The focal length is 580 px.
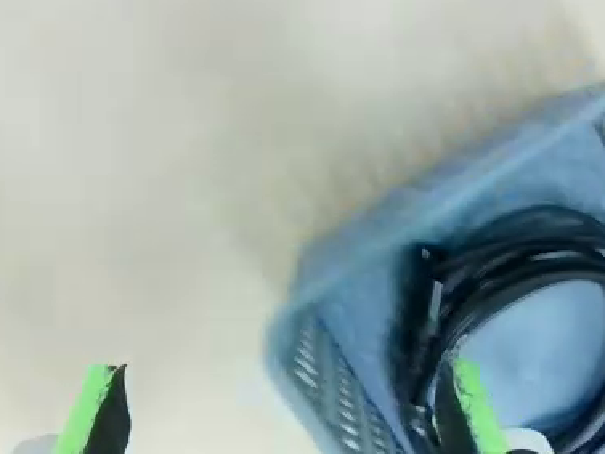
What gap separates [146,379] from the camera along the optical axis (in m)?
0.337

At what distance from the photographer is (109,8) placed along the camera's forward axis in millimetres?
298

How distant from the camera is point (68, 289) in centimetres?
32.6

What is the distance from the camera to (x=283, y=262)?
326mm

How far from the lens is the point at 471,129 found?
1.036ft

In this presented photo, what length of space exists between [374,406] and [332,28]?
218 millimetres

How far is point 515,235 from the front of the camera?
30.9 centimetres

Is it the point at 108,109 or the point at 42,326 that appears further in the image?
the point at 42,326

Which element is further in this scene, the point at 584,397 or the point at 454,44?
the point at 584,397

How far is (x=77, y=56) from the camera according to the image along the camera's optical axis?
0.302m

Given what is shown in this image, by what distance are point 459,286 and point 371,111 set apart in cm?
10.6

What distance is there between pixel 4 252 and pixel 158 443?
15.4 centimetres

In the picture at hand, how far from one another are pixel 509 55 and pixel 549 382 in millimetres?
204

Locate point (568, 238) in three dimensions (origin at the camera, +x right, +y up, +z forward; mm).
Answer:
(148, -7, 299)

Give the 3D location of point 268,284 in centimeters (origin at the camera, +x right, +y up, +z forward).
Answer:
(-1.9, -3.3, 32.9)

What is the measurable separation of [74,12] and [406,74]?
191 millimetres

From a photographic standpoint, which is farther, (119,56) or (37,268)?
(37,268)

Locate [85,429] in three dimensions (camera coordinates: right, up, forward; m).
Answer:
(-0.043, -0.041, 0.106)

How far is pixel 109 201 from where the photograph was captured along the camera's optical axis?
318 mm

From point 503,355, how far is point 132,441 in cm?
23.9

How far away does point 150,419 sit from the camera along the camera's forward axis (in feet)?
1.123
